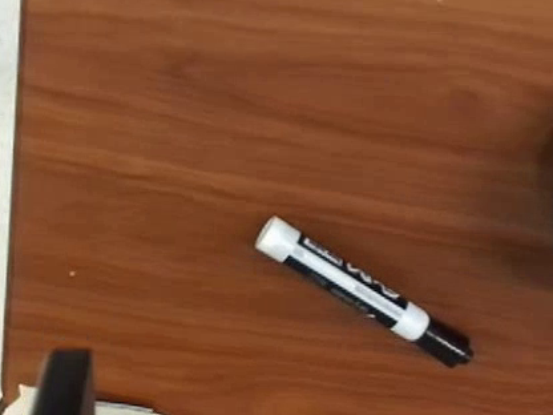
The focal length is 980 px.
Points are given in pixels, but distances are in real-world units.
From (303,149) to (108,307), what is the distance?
0.14 meters

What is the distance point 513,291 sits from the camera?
494 millimetres

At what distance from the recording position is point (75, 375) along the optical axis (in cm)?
14.1

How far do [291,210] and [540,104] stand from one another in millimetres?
126

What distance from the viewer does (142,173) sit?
0.49 metres

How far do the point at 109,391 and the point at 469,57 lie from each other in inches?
10.36

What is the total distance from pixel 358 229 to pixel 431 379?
0.306ft

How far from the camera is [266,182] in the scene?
0.48 meters

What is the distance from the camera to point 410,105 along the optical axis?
46.5 centimetres

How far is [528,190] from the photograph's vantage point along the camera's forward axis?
0.47 m

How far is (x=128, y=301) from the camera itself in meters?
0.52

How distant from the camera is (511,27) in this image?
17.68 inches

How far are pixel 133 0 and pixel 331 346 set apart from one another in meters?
0.20

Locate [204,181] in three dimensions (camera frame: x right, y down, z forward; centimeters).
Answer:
(-3.7, -1.3, 48.8)

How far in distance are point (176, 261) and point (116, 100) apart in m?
0.09

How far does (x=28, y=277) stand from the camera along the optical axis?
20.35 inches

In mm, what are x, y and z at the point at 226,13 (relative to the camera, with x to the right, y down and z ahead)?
(-24, -89, 458)

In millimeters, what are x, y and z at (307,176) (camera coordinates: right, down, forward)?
(15, -15, 482)
